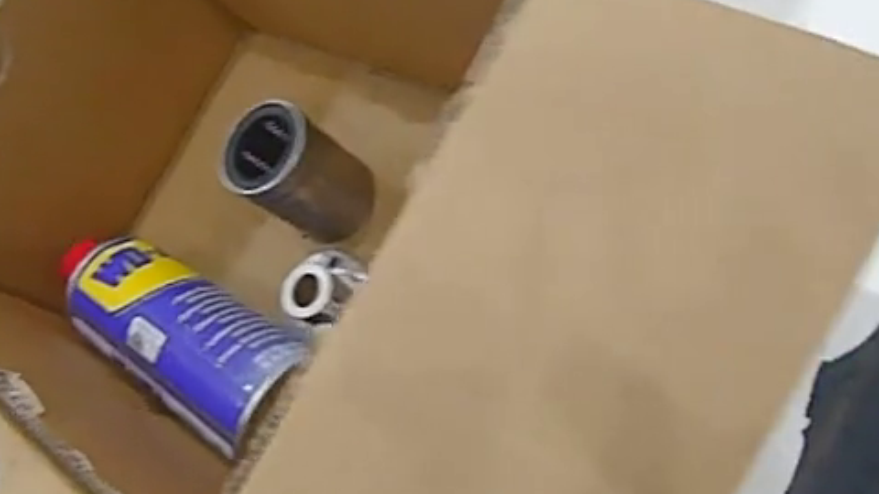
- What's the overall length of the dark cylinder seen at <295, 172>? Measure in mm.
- 84 mm.
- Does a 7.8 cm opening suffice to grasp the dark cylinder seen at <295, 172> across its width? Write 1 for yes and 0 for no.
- 1
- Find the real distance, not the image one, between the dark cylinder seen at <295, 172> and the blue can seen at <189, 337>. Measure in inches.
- 3.7 in.
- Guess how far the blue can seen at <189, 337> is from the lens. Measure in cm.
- 41.8 cm.
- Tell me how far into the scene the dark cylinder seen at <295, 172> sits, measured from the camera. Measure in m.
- 0.423 m.
